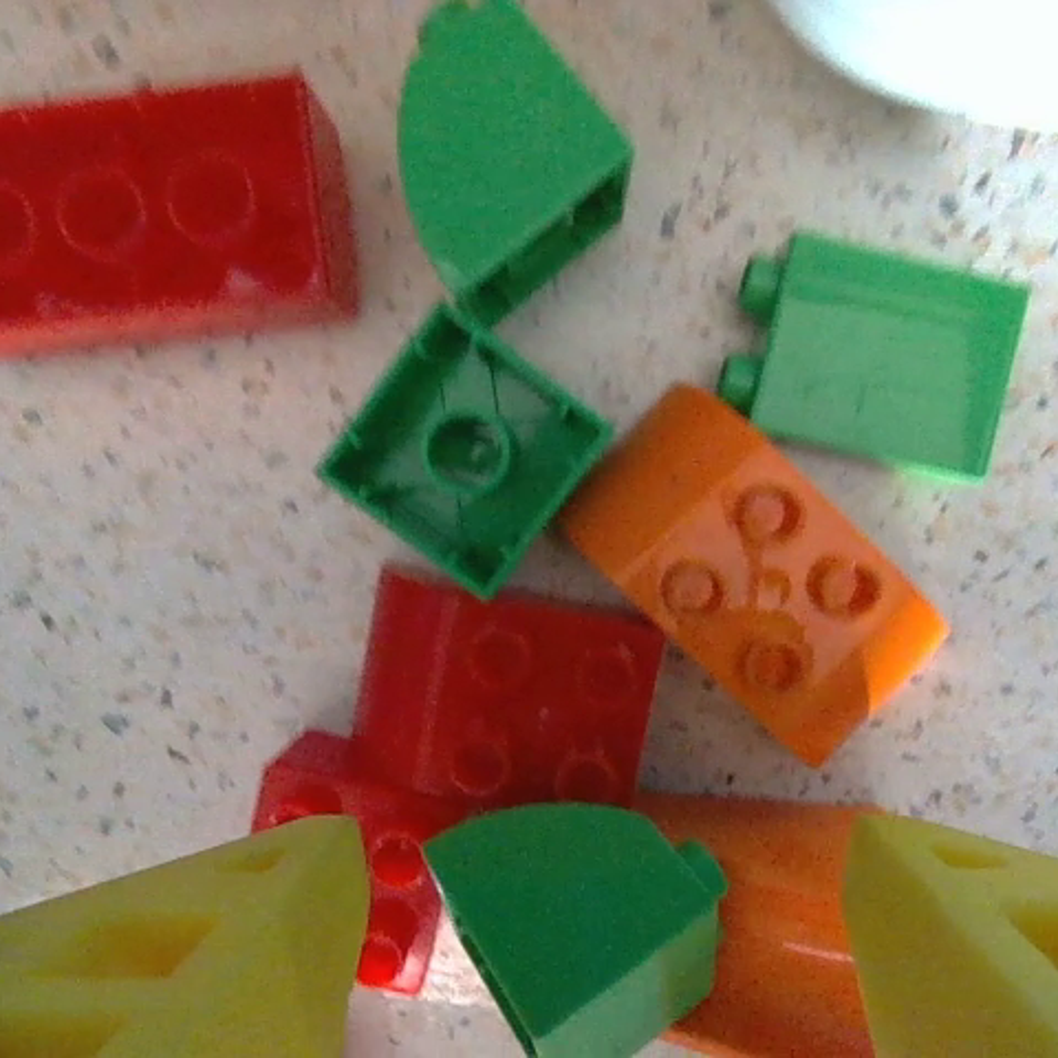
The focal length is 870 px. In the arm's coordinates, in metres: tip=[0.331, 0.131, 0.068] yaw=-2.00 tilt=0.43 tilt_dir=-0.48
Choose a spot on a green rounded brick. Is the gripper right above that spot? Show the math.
Green rounded brick: at (576, 913)
Where the gripper would land: (595, 760)
Offset right in the picture ≈ -0.003 m
Offset up in the picture ≈ -0.016 m
Picture right, in the arm's axes = (cos(yaw), sin(yaw)) = (cos(-2.00), sin(-2.00)) = (-0.416, -0.909)
Picture up, in the arm's axes = (-sin(yaw), cos(yaw)) = (0.909, -0.416)
Move = offset right * picture right + offset up * picture up = -0.003 * (-0.416, -0.909) + (-0.016) * (0.909, -0.416) = (-0.013, 0.009) m
Target = tip + move = (0.331, 0.131) + (-0.013, 0.009) = (0.318, 0.140) m
Length of the move = sqrt((-0.013)^2 + 0.009^2) = 0.016 m
Lined up (within 0.02 m)? 0.016 < 0.02, so yes
